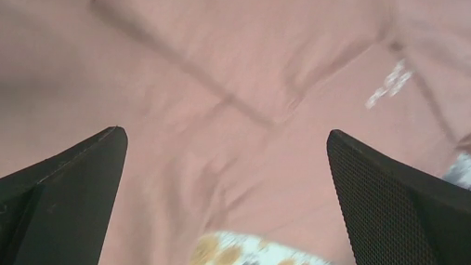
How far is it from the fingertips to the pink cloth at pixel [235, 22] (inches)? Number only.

3.5

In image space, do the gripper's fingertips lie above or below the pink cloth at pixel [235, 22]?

below

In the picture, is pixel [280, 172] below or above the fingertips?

below

